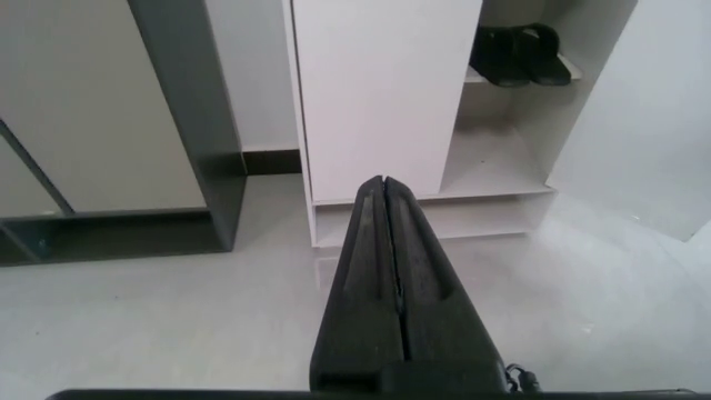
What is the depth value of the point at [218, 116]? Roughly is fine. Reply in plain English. Seen from the camera, the point at [218, 116] lies at a depth of 706mm.
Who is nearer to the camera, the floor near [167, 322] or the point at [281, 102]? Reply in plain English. In the depth comparison of the floor near [167, 322] and the point at [281, 102], the closer one is the floor near [167, 322].
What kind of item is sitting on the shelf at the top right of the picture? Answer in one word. Sandals
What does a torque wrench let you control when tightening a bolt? How much torque is applied
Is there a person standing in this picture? No, there is nobody in view.
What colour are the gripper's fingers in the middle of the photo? Black
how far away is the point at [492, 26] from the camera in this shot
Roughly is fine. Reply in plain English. The camera is separated from the point at [492, 26] by 711mm.
